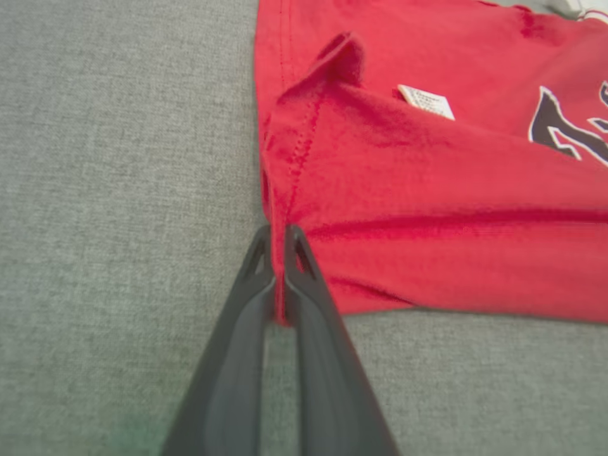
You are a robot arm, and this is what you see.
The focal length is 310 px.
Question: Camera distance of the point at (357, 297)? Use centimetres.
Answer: Estimated at 10.9 centimetres.

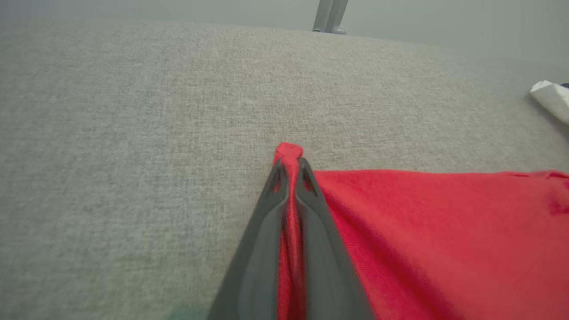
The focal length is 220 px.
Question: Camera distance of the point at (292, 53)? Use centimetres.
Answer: Estimated at 16.8 centimetres.

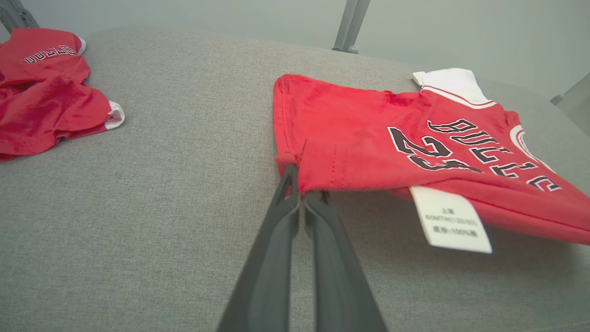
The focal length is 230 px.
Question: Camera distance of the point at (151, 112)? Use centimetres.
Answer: Estimated at 27.6 centimetres.

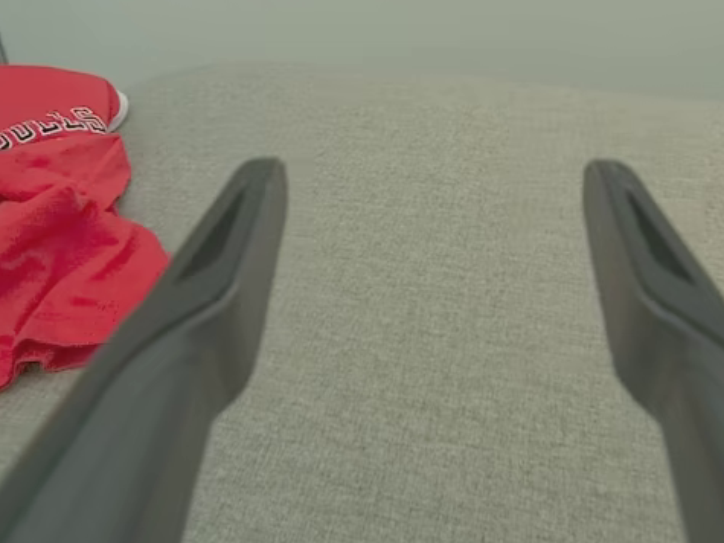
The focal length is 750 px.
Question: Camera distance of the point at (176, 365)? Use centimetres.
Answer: Estimated at 7.7 centimetres.

